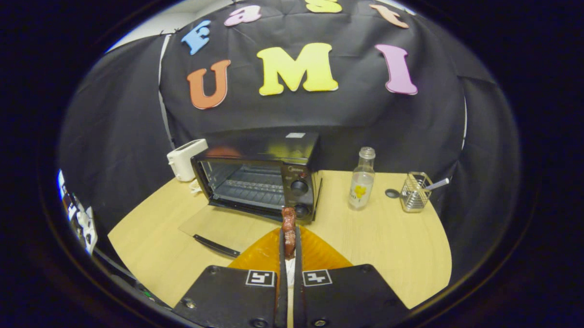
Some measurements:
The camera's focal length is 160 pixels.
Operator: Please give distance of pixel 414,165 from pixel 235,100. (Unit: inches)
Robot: 38.2 inches.
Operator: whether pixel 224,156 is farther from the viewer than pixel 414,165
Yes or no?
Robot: No.
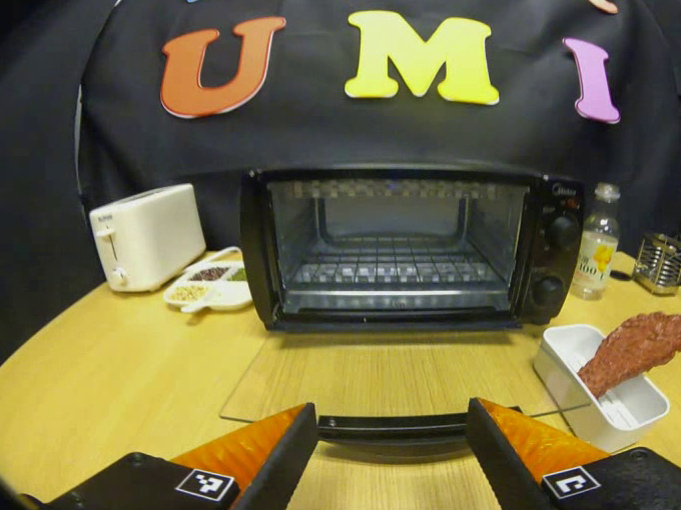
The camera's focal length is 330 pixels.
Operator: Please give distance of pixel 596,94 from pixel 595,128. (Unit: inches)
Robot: 4.2 inches.
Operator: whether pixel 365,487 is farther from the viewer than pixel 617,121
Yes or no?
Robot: No.
